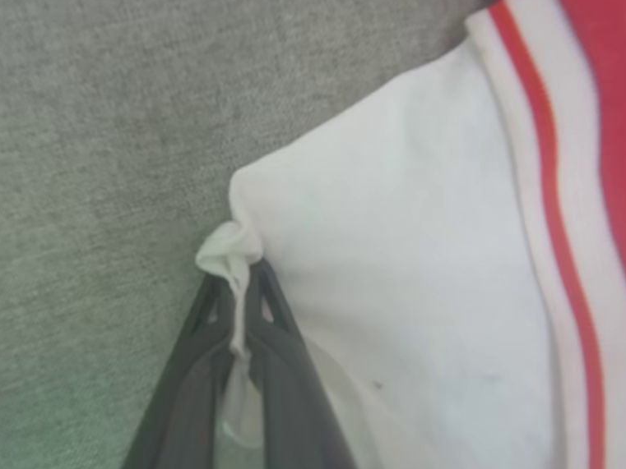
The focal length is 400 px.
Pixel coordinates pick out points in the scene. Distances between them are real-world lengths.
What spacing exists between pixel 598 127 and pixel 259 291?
0.095 meters

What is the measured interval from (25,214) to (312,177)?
6.5 cm

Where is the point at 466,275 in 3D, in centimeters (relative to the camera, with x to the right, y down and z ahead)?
(4.0, 1.1, 11.1)

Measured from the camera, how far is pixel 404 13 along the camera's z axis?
0.098 meters

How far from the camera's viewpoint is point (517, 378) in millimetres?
114

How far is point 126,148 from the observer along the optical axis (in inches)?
3.30

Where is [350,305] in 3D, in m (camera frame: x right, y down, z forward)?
(0.009, 0.018, 0.100)

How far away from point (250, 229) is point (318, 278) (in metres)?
0.021

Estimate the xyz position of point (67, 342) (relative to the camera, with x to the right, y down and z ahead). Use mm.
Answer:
(-55, 25, 84)

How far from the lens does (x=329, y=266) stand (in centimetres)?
9.9

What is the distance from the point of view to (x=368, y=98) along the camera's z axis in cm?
9.8

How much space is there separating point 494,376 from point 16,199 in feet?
0.413

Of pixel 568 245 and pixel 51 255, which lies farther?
pixel 568 245

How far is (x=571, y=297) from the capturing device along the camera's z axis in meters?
0.116

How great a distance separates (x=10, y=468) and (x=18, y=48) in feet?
0.315

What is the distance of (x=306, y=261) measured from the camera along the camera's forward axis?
0.318 ft

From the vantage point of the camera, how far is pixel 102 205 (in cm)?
8.4

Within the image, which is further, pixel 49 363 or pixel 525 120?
pixel 525 120

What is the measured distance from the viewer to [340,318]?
0.100 meters

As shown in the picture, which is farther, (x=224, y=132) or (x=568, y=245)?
(x=568, y=245)

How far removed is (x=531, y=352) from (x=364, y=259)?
56 mm
